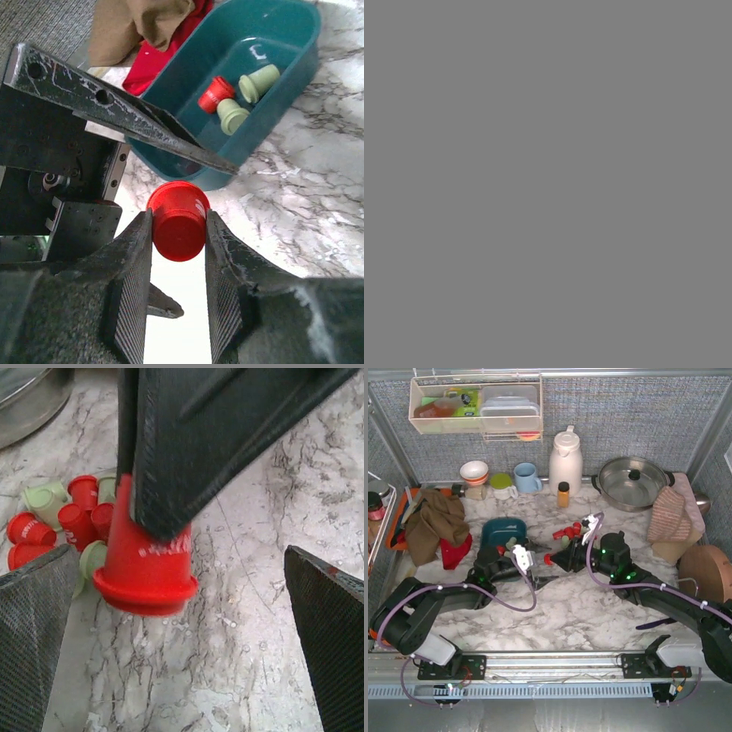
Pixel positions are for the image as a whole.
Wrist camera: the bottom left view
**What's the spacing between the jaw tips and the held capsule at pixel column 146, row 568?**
39 mm

